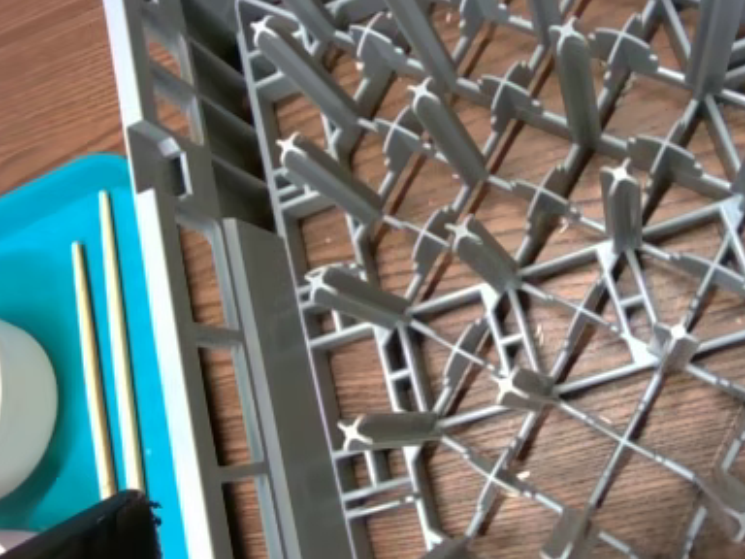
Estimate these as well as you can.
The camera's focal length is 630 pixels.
whats the distance to the grey dish rack at x=237, y=43 from the gripper fingers

around 333 mm

